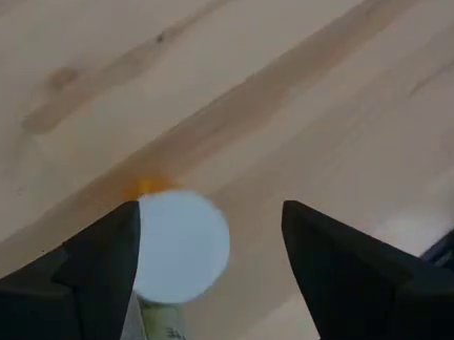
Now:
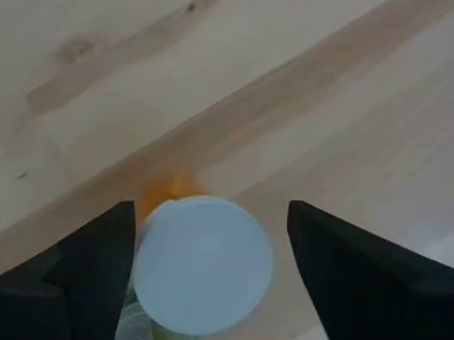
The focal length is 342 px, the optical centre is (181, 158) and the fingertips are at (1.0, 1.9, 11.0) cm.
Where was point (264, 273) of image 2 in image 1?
[223, 252]
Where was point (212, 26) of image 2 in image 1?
[180, 53]
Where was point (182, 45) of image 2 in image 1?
[155, 70]
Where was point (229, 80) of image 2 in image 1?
[198, 97]
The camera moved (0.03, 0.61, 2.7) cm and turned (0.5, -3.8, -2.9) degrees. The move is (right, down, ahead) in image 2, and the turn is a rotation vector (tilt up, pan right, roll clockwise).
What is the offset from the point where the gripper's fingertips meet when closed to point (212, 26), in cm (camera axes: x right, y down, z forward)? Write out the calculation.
Match in image 1: (180, 53)
Lens distortion: small
Corrected for the turn = (180, 53) rotated by (-0.5, 3.8, 2.9) degrees = (208, 57)
Disparity in y = 57 − 26 = 31 px
Pixels from centre = 57 − 158 = -101 px
Depth = (focal length × move down − pixels from centre × move ahead) ÷ disparity = (342 × 0.61 − (-101) × 2.7) ÷ 31 = (208.62 − (-272.7)) ÷ 31 = 481.32 ÷ 31 = 15.5 cm
Right of the camera = (x − centre x) × depth ÷ focal length = (212 − 181) × 15.5 ÷ 342 = 1.4 cm
Down from the camera = (y − centre y) × depth ÷ focal length = (26 − 158) × 15.5 ÷ 342 = -6.0 cm
From the fingertips = (right, down, depth) − fingertips = (1.4, -6.0, 15.5) − (1.0, 1.9, 11.0) = (0.4, -7.9, 4.5) cm
Between the fingers? no
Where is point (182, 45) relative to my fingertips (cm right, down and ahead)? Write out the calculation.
Match in image 1: (155, 70)
Lens distortion: small
Corrected for the turn = (155, 70) rotated by (-0.5, 3.8, 2.9) degrees = (182, 73)
Disparity in y = 73 − 45 = 28 px
Pixels from centre = 73 − 158 = -85 px
Depth = (focal length × move down − pixels from centre × move ahead) ÷ disparity = (342 × 0.61 − (-85) × 2.7) ÷ 28 = (208.62 − (-229.5)) ÷ 28 = 438.12 ÷ 28 = 15.6 cm
Right of the camera = (x − centre x) × depth ÷ focal length = (182 − 181) × 15.6 ÷ 342 = 0.0 cm
Down from the camera = (y − centre y) × depth ÷ focal length = (45 − 158) × 15.6 ÷ 342 = -5.2 cm
From the fingertips = (right, down, depth) − fingertips = (0.0, -5.2, 15.6) − (1.0, 1.9, 11.0) = (-1.0, -7.1, 4.6) cm
Between the fingers? no
